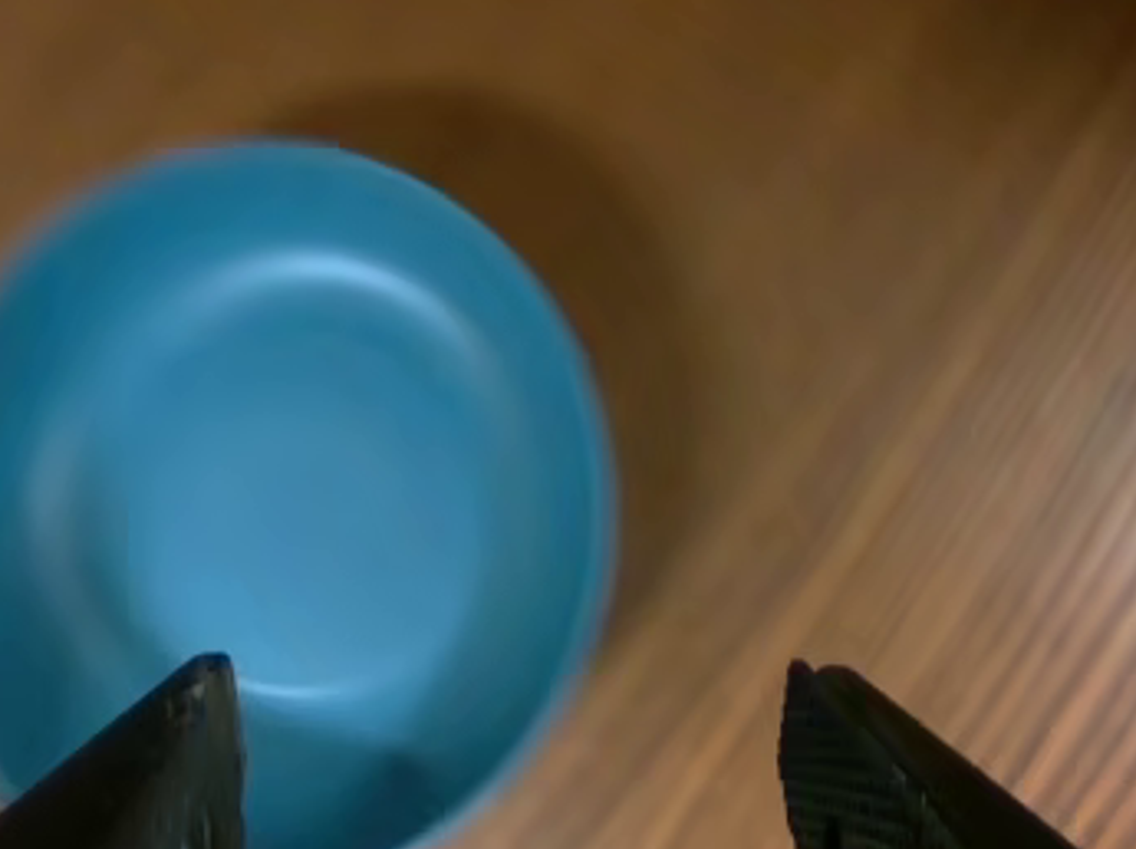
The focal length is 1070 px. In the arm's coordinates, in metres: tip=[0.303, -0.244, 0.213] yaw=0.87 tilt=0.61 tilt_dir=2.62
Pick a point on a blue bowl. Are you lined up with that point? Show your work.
Blue bowl: pixel (255, 449)
Where the gripper would land if it went straight down: (637, 561)
Offset right in the image: about -0.121 m
Offset up in the image: about 0.033 m
Image right, in the arm's axes = (cos(yaw), sin(yaw)) = (cos(0.87), sin(0.87)) = (0.645, 0.764)
Image up, in the arm's axes = (-sin(yaw), cos(yaw)) = (-0.764, 0.645)
Move = offset right * image right + offset up * image up = -0.121 * (0.645, 0.764) + 0.033 * (-0.764, 0.645) = (-0.103, -0.071) m
Goal = tip + move = (0.303, -0.244) + (-0.103, -0.071) = (0.200, -0.315) m
Distance to move = sqrt((-0.103)^2 + (-0.071)^2) = 0.125 m
Lined up (within 0.02 m)? 0.125 >= 0.02, so no
